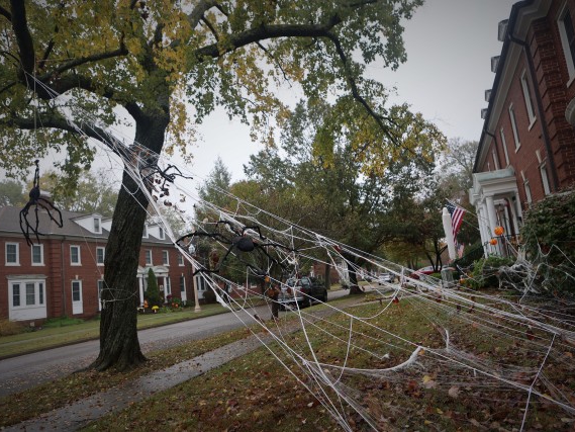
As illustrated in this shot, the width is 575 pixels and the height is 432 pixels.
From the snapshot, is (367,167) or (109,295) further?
(367,167)

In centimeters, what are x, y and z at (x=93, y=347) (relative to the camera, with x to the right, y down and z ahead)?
(-703, 476, 1421)

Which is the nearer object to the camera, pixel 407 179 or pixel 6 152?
pixel 6 152

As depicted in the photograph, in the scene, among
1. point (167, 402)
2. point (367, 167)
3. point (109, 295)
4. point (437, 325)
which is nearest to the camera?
point (167, 402)

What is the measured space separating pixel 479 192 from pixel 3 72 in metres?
18.0

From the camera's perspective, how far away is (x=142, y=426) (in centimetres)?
463

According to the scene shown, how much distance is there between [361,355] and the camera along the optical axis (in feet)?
20.7

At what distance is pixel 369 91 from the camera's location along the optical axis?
32.9 ft

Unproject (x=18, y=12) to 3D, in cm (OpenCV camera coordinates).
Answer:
(-368, -278, 539)

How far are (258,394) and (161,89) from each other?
21.1 ft

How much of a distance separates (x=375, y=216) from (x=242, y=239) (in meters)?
25.2

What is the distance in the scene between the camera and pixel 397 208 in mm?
27862

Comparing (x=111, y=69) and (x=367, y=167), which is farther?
(x=367, y=167)

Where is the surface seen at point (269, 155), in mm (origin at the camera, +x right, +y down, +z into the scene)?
(-1428, -4812, 30784)

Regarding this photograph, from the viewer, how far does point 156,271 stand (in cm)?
3581

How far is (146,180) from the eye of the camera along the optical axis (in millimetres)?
5856

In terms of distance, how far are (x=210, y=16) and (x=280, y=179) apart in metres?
19.8

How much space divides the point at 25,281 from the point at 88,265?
15.5 feet

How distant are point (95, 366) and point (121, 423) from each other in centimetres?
369

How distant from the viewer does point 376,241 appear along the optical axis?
27737mm

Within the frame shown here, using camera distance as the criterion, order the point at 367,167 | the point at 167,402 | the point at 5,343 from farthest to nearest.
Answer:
the point at 5,343, the point at 367,167, the point at 167,402

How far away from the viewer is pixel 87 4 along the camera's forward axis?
220 inches

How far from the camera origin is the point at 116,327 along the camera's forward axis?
8.08 meters
